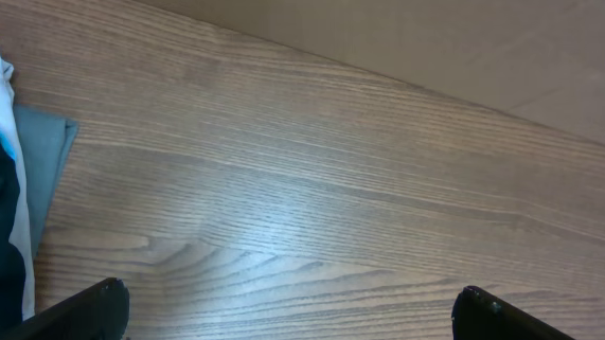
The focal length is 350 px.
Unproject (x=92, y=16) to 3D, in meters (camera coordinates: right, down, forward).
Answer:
(-0.225, -0.165, 0.364)

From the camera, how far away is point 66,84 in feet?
1.117

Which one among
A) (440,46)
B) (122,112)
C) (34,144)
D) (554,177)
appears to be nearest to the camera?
(34,144)

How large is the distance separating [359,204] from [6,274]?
0.335 metres

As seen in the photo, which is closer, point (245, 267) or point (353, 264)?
point (245, 267)

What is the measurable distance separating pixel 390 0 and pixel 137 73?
271mm

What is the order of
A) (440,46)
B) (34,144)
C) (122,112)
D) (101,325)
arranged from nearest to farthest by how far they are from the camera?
(101,325)
(34,144)
(122,112)
(440,46)

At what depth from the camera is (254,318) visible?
1.153ft

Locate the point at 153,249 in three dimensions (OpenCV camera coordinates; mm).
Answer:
(-148, 79, 334)

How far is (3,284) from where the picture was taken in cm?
22.2

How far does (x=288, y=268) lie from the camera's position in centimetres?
37.5

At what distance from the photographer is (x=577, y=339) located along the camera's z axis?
49.0 cm

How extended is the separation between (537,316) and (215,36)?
564mm

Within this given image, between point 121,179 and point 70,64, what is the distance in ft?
0.431

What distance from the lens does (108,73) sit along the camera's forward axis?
14.03 inches

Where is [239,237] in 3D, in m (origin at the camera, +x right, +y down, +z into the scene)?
(-0.067, 0.072, 0.365)

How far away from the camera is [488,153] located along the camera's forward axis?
51.0 cm

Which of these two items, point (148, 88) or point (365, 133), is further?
point (365, 133)

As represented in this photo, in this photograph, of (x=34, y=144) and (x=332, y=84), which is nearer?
(x=34, y=144)

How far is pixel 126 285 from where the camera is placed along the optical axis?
0.320 m

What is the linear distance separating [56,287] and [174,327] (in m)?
0.111

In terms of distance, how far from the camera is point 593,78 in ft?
1.383

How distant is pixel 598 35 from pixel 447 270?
0.980 feet
